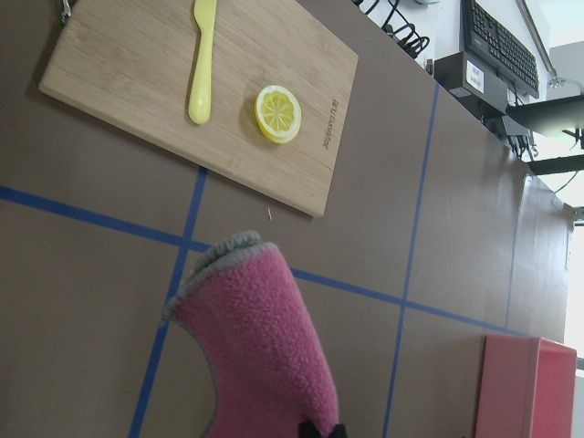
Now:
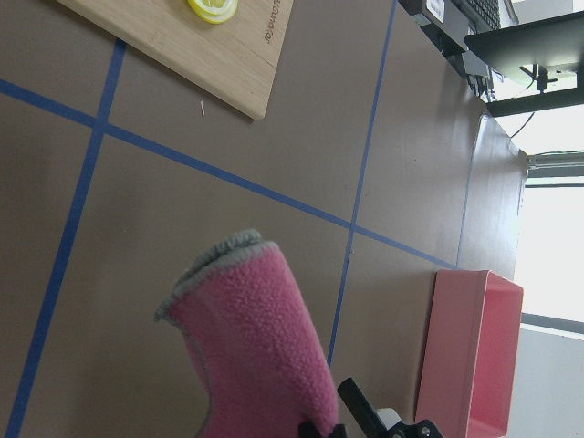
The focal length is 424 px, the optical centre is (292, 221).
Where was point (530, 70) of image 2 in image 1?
[573, 132]
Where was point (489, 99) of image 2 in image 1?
[531, 157]
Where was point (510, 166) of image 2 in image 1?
[556, 221]
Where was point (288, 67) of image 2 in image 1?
[342, 163]
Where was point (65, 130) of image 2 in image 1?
[159, 253]
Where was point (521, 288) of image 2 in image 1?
[574, 350]
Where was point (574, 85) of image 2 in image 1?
out of view
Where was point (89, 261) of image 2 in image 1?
[177, 364]
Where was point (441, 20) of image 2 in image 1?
[481, 90]
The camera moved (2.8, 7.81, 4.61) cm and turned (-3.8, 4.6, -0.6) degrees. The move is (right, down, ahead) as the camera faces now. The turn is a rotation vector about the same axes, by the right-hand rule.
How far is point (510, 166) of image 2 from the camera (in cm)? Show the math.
Match in image 1: (556, 221)
Lens distortion: small
Without the rotation = (556, 221) rotated by (3.8, -4.6, 0.6) degrees = (511, 196)
Parallax in y = 196 - 166 = 30 px
Pixels from centre = 196 - 221 = -25 px
Depth = (focal length * move down - pixels from centre * move ahead) / parallax = (424 * 7.81 - (-25) * 4.61) / 30 = (3311.44 - (-115.25)) / 30 = 3426.69 / 30 = 114.2 cm
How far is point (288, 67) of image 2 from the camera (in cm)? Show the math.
Match in image 1: (342, 163)
Lens distortion: small
Without the rotation = (342, 163) rotated by (3.8, -4.6, 0.6) degrees = (309, 135)
Parallax in y = 135 - 67 = 68 px
Pixels from centre = 135 - 221 = -86 px
Depth = (focal length * move down - pixels from centre * move ahead) / parallax = (424 * 7.81 - (-86) * 4.61) / 68 = (3311.44 - (-396.46)) / 68 = 3707.9 / 68 = 54.5 cm
